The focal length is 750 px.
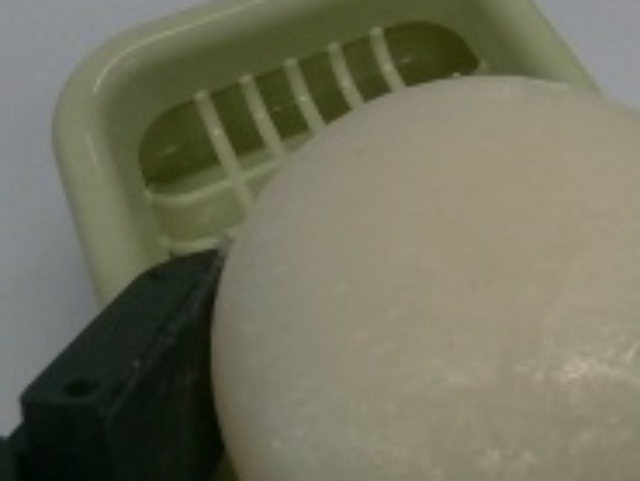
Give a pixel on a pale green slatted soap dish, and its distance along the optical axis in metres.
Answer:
(198, 115), 0.144 metres

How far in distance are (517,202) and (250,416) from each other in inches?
1.34

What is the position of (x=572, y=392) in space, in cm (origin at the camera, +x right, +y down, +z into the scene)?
(2.3, 1.4, 6.6)

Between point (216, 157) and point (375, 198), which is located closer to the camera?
point (375, 198)

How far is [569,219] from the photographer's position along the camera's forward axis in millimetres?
73

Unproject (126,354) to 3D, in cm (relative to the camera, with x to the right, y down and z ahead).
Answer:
(-1.8, 1.1, 7.4)

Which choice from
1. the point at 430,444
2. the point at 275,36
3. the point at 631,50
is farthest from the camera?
the point at 631,50

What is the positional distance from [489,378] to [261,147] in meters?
0.088

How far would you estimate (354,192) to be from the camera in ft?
0.262

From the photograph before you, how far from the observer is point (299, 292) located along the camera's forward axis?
7.6cm

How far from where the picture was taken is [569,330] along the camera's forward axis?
68 millimetres

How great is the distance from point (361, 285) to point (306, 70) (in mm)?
80

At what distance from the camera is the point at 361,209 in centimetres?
7.8

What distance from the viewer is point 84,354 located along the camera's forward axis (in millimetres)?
75

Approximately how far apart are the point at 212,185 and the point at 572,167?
78 mm

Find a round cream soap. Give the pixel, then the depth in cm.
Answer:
(499, 358), 6.8 cm

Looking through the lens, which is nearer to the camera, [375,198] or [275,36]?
[375,198]

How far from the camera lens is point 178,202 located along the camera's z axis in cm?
13.8

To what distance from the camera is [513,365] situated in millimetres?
67
